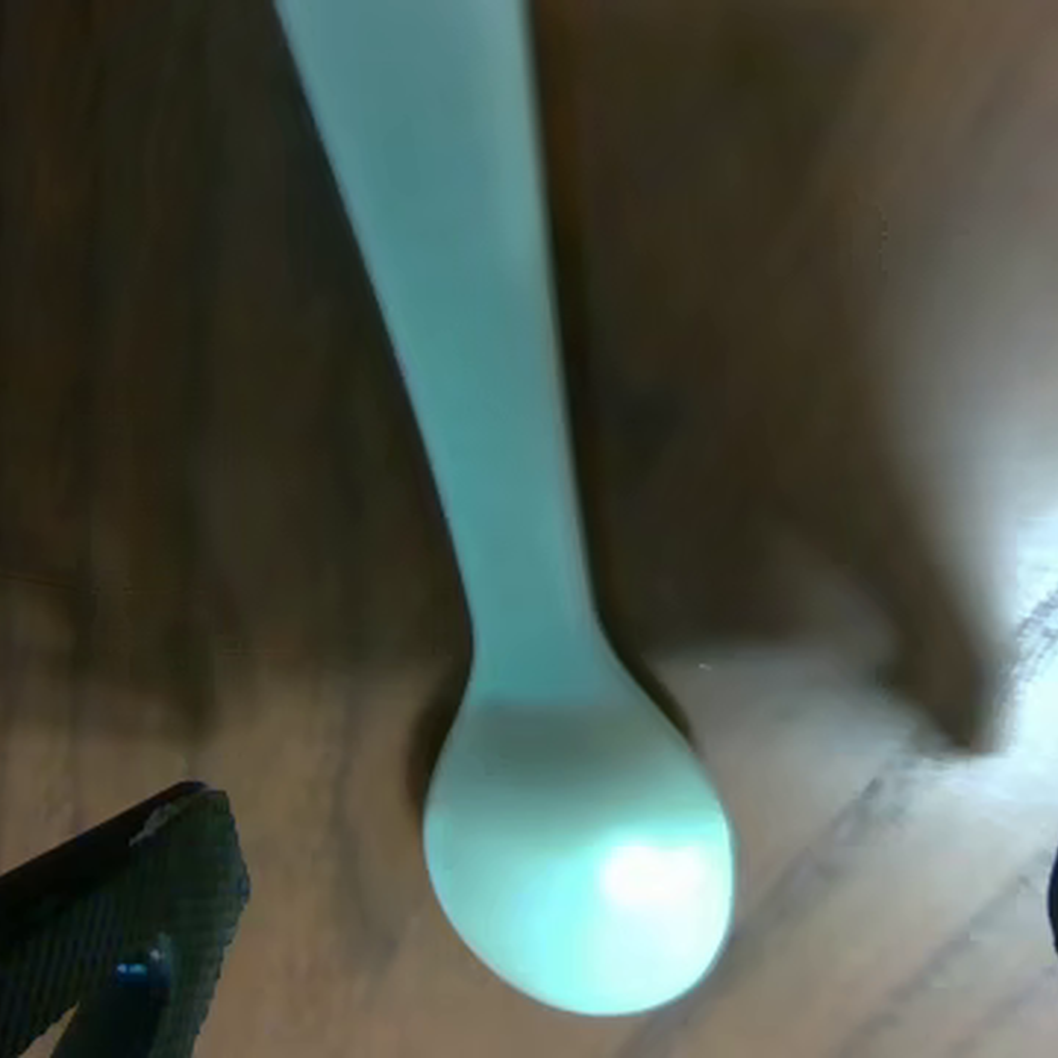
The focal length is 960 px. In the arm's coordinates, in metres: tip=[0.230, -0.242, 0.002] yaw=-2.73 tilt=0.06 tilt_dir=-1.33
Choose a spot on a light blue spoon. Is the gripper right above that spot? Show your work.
Light blue spoon: pixel (577, 833)
Spot straight below the gripper: (630, 834)
Offset right in the image ≈ -0.005 m
Offset up in the image ≈ 0.000 m
Image right, in the arm's axes = (cos(yaw), sin(yaw)) = (cos(-2.73), sin(-2.73)) = (-0.916, -0.400)
Image up, in the arm's axes = (-sin(yaw), cos(yaw)) = (0.400, -0.916)
Move = offset right * image right + offset up * image up = -0.005 * (-0.916, -0.400) + 0.000 * (0.400, -0.916) = (0.005, 0.002) m
Target = tip + move = (0.230, -0.242) + (0.005, 0.002) = (0.235, -0.240) m
Length of the move = sqrt(0.005^2 + 0.002^2) = 0.005 m
Lined up (within 0.02 m)? 0.005 < 0.02, so yes
